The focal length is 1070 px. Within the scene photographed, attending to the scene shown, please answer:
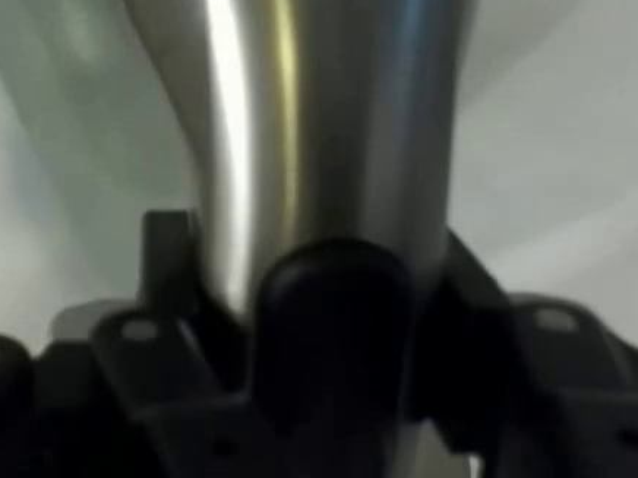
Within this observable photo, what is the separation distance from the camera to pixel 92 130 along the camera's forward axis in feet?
1.73

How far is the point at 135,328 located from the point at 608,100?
39.1 cm

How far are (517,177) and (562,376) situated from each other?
346mm

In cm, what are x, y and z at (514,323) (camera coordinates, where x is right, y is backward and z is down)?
(2.2, -13.7, 1.0)

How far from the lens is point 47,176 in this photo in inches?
15.30

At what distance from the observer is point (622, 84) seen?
0.49 m

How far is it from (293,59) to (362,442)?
0.05 m

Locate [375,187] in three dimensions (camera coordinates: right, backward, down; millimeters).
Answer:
(7, -140, -7)

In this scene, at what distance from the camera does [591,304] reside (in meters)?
0.43

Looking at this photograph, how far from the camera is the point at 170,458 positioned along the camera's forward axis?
96 millimetres

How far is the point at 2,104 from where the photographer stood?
0.37m

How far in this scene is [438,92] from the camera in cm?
14.7

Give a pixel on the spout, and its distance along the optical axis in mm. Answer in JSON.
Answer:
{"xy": [299, 21], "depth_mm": 138}

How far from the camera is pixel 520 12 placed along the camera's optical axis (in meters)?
0.57
